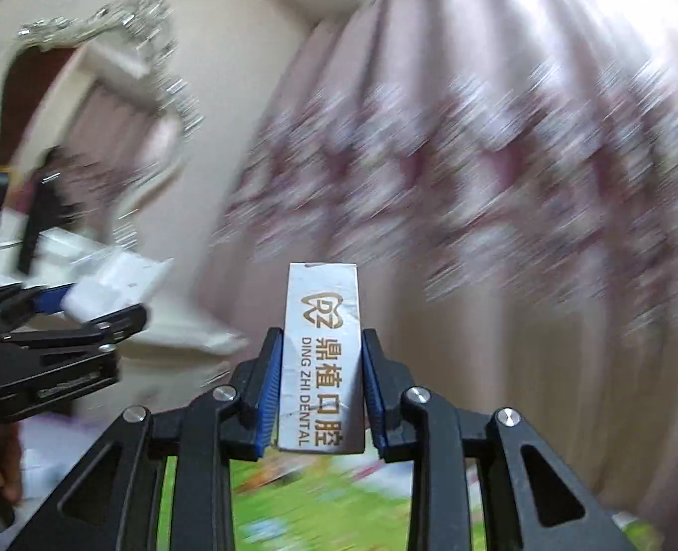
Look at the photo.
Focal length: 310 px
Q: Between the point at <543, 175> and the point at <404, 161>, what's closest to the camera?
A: The point at <543, 175>.
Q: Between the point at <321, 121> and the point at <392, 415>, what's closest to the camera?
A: The point at <392, 415>.
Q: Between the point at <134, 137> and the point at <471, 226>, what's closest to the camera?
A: The point at <471, 226>.
